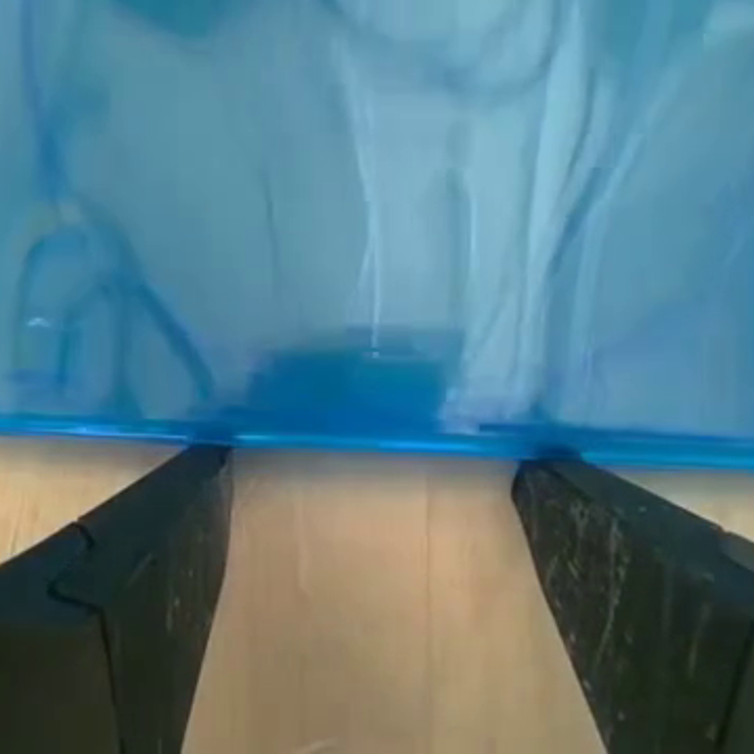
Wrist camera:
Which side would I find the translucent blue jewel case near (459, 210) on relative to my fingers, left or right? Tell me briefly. Right, that's it.
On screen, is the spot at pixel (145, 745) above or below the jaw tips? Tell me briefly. In the photo, the spot at pixel (145, 745) is below the jaw tips.
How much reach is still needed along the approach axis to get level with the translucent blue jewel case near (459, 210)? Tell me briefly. That'd be 1.0 inches.
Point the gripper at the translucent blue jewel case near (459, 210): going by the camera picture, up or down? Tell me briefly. Direction: up.
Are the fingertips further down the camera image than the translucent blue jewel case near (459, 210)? Yes.
